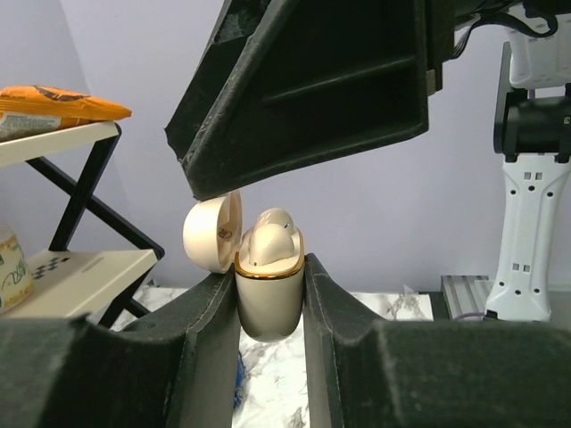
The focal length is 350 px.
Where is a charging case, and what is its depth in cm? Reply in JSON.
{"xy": [270, 289], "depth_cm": 10.4}
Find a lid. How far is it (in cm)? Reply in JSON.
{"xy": [212, 223], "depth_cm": 10.4}
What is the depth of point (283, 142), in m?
0.113
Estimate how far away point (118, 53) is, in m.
0.738
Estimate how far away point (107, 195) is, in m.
0.826
